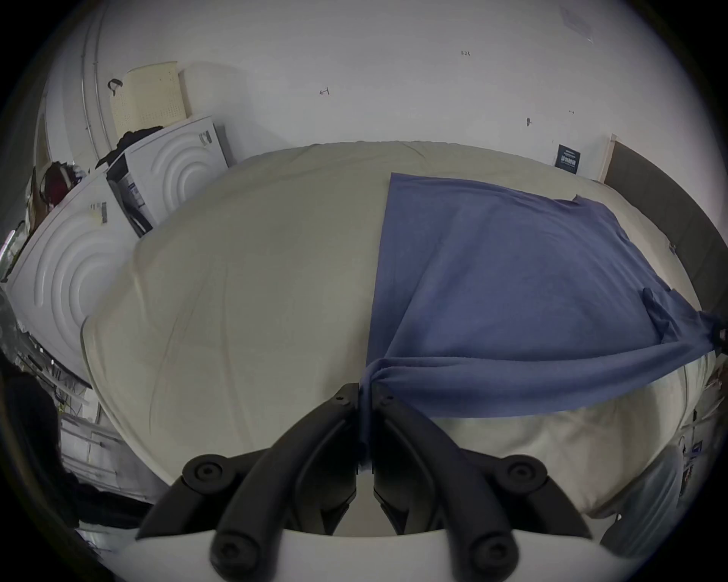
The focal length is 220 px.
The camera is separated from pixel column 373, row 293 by 22.7 cm.
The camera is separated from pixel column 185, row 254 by 32.9 cm.
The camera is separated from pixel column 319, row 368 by 17.9 cm.
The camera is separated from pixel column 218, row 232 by 36.1 cm.
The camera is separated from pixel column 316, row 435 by 6.4 cm.
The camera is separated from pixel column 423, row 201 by 32.1 cm.
